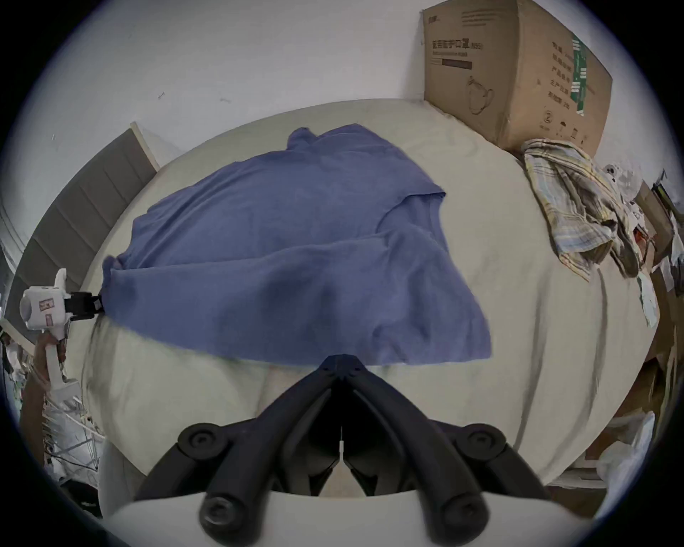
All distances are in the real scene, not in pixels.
Operator: How far is it from the point at (209, 134) over to the point at (460, 131)?
Robot: 1.106 m
Operator: What's the camera's distance to the point at (460, 131)?
Robot: 0.388 m
Operator: Estimate the camera's range to the point at (499, 212).
Robot: 0.215 m
Operator: For this image, determine the depth of the point at (510, 187).
Robot: 0.245 m
Operator: Of the point at (209, 134) and the point at (272, 350), which lies nearer to the camera?
Robot: The point at (272, 350)
Operator: Which sits in front relative to the camera, the point at (184, 260) or the point at (289, 140)?
Robot: The point at (184, 260)
